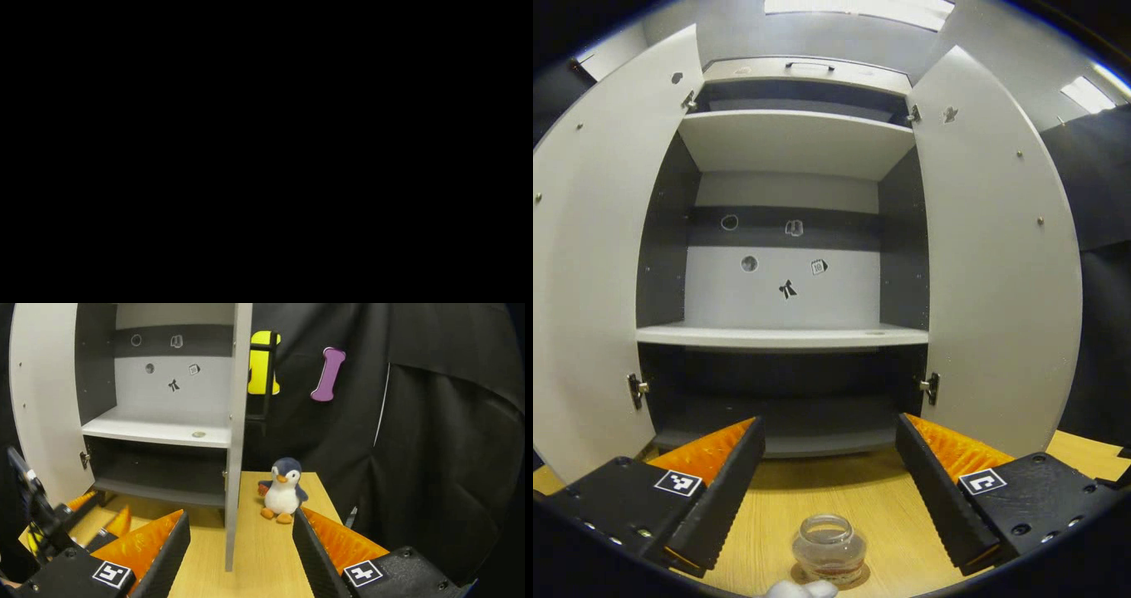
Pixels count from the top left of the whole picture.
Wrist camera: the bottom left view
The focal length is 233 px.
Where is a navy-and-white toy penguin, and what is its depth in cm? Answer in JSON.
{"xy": [283, 489], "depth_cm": 70.2}
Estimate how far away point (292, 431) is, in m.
1.217
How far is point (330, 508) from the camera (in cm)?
78.0
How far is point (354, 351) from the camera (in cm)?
102.5
